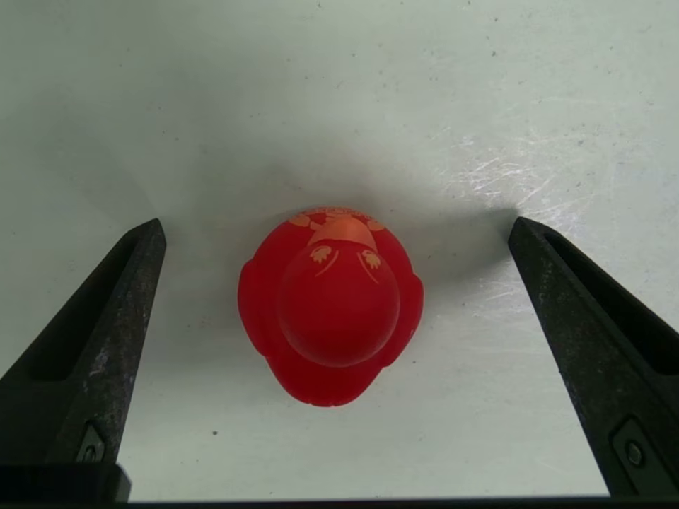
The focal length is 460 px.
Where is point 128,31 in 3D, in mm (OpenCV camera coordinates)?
(-50, -53, 103)

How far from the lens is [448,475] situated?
0.157 metres

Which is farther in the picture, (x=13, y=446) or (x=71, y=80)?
(x=71, y=80)

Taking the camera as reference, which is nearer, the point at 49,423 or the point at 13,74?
the point at 49,423

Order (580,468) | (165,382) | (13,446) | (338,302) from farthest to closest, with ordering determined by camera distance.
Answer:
(580,468)
(165,382)
(338,302)
(13,446)

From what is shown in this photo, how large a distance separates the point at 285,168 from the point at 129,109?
4.1cm

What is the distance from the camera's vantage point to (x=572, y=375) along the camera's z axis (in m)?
0.098

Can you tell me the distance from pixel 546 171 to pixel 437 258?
0.116 ft

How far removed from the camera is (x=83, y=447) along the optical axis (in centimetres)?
6.9

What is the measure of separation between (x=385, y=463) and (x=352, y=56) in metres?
0.125

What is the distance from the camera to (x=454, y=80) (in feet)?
0.370

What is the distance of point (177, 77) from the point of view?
10.7cm

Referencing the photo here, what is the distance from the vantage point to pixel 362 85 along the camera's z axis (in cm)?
11.1

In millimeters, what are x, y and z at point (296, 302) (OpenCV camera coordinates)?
(-9, 9, 88)

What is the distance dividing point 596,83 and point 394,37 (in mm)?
51

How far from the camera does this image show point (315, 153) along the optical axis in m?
0.116

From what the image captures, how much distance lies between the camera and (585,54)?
113mm

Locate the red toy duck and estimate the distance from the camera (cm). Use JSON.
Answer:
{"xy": [336, 303], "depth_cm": 8.7}
